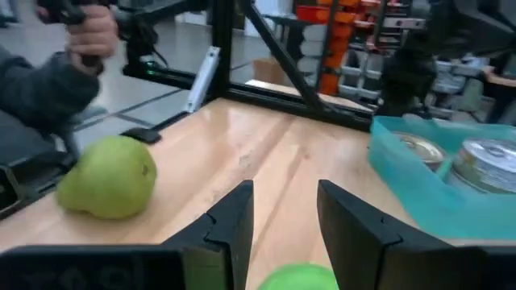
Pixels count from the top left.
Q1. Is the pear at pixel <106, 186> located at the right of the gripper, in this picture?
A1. No

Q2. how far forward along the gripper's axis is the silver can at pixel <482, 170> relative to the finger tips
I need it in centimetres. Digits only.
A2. 17.9

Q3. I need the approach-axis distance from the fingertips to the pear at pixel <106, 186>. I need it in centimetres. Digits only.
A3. 10.4

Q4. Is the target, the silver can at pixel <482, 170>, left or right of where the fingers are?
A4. right

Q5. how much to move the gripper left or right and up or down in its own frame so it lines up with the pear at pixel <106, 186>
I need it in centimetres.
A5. 14.4 to the left; 5.7 down

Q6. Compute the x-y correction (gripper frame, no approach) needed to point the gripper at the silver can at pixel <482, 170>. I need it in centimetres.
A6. 25.0 to the right; 7.6 down

